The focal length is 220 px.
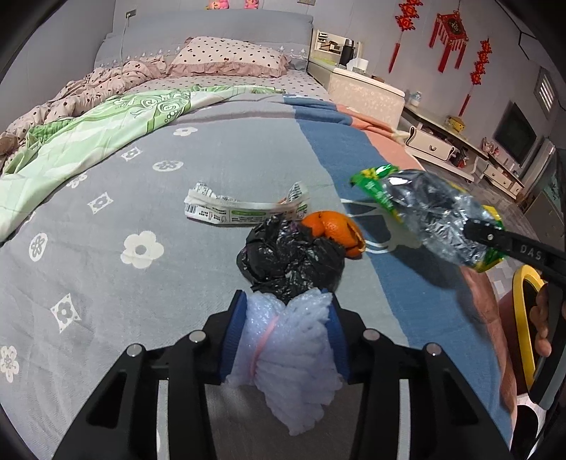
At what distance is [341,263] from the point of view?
0.17m

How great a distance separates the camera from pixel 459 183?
5.639ft

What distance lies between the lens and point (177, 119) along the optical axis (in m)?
0.38

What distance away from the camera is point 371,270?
0.19 m

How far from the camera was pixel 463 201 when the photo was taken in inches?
5.32

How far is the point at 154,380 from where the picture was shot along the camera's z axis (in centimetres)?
5.9

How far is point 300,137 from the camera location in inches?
13.89

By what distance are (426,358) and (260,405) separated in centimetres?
11.0

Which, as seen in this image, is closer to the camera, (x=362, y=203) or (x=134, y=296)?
(x=134, y=296)

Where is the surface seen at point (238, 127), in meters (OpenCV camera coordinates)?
(-0.083, -0.213, 0.363)

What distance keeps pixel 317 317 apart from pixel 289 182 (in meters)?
0.20

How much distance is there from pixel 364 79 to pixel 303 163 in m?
0.98

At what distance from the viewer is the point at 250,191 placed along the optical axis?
249 mm

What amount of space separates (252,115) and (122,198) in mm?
317

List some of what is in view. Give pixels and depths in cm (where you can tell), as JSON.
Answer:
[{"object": "crumpled snack bag", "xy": [435, 216], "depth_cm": 14.8}, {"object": "crumpled black plastic bag", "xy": [290, 258], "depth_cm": 15.1}, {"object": "green quilt", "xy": [88, 134]}, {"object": "torn white paper wrapper", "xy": [244, 209], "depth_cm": 20.1}, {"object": "white foam net", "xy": [283, 354]}, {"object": "orange peel", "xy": [333, 228], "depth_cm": 18.8}]

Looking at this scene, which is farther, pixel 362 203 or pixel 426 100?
pixel 426 100

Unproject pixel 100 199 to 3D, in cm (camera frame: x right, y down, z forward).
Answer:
(-24.5, -5.7, 21.2)

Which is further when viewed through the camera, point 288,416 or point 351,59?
point 351,59
